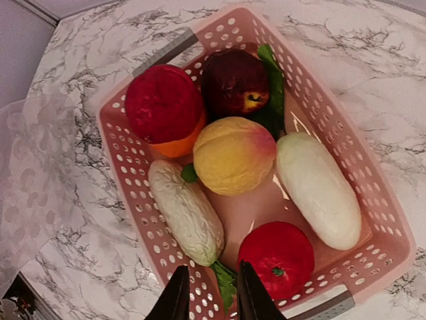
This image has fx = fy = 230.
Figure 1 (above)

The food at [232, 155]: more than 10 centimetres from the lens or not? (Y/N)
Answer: Y
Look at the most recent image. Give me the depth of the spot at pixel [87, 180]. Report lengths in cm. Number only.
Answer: 34.5
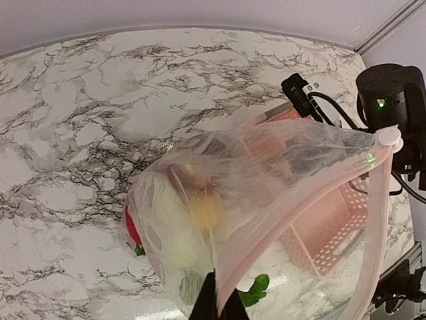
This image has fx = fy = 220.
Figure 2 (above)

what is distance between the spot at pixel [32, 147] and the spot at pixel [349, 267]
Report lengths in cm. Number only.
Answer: 71.1
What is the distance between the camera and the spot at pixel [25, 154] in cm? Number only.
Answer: 31.0
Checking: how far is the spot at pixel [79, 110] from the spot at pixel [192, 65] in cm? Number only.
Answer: 24.4
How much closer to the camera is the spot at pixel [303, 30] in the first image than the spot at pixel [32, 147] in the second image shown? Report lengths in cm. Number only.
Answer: 5.9
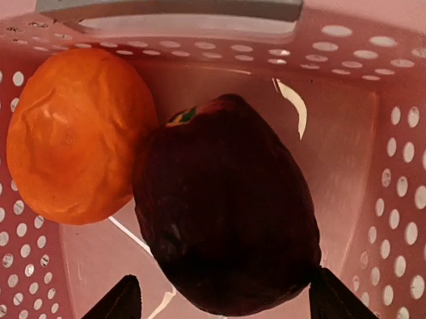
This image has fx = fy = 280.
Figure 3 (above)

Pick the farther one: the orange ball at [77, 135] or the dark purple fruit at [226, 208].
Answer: orange ball
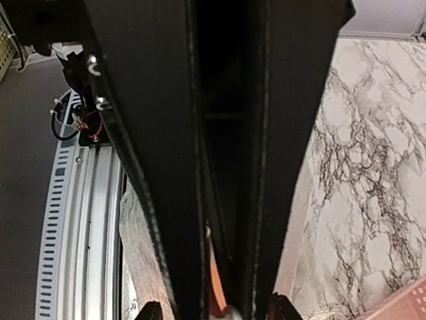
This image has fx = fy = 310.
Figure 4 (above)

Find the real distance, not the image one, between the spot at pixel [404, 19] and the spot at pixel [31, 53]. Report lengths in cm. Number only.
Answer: 93.8
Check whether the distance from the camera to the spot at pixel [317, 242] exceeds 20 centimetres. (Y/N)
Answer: Y
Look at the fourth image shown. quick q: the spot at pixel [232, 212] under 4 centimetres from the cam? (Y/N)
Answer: N
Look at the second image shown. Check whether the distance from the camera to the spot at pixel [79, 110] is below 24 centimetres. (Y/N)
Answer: N
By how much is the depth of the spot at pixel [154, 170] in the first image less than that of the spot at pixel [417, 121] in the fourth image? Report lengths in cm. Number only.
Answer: 24.5
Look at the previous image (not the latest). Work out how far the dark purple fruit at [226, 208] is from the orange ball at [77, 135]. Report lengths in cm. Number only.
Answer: 6.6
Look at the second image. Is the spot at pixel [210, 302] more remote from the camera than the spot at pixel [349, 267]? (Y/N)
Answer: N
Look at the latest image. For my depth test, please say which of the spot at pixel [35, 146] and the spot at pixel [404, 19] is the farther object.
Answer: spot at pixel [404, 19]
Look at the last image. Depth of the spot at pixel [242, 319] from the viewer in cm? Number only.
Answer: 6.6
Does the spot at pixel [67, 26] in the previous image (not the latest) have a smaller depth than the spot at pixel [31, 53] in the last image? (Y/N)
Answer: Y
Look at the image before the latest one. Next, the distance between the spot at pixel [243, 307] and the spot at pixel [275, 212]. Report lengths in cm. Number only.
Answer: 3.3
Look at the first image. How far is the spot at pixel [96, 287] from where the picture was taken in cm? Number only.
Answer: 31.1
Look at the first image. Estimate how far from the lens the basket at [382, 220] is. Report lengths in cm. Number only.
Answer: 15.7
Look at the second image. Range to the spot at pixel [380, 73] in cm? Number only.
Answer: 16.8
